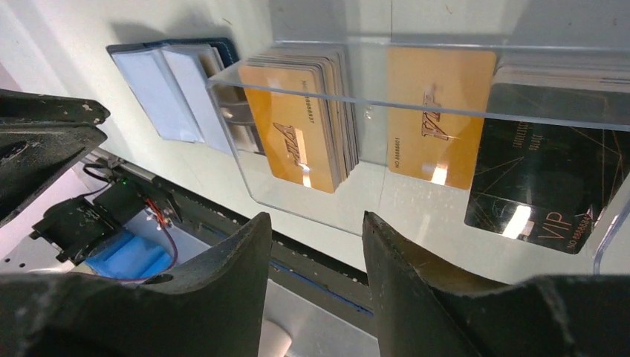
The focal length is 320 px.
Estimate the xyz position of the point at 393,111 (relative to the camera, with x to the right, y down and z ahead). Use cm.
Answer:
(4.6, -4.2, 19.5)

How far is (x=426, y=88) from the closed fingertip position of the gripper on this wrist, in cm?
9.3

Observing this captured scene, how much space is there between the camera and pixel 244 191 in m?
0.367

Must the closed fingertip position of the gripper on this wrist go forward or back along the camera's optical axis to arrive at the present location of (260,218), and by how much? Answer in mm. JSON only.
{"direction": "back", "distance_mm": 19}

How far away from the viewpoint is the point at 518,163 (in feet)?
0.471

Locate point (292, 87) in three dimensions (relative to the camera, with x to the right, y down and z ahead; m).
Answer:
(-0.014, -0.051, 0.176)

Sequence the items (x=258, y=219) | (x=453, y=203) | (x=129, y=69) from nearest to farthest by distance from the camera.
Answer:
(x=258, y=219), (x=453, y=203), (x=129, y=69)

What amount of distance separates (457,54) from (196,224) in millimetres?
467

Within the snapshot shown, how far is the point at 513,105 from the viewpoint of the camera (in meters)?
0.128

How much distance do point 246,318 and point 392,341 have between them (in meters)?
0.041

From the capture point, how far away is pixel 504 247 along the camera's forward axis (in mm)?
220

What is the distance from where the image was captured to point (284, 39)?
206 millimetres

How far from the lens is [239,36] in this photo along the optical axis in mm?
224

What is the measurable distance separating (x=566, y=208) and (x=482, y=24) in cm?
9.2

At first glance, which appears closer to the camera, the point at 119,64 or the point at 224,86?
the point at 224,86

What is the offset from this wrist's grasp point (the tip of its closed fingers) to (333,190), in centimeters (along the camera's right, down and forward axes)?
(1.1, -1.0, 6.7)

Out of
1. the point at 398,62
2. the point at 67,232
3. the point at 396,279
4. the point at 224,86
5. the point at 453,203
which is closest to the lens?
the point at 396,279

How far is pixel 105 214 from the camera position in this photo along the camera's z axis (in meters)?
0.488

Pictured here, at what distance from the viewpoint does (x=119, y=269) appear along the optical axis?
0.701 metres

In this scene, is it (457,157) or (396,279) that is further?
(457,157)

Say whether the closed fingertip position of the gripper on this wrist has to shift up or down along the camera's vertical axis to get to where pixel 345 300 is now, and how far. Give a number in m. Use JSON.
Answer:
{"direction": "down", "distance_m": 0.137}

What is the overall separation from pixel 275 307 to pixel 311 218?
0.325 metres

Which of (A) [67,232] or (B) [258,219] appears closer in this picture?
(B) [258,219]

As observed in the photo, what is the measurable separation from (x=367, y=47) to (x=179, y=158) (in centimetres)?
30.8

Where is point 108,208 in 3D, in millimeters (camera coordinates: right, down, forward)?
(-327, 45, 494)

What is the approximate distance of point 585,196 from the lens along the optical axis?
137 mm

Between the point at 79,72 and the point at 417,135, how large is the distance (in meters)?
0.427
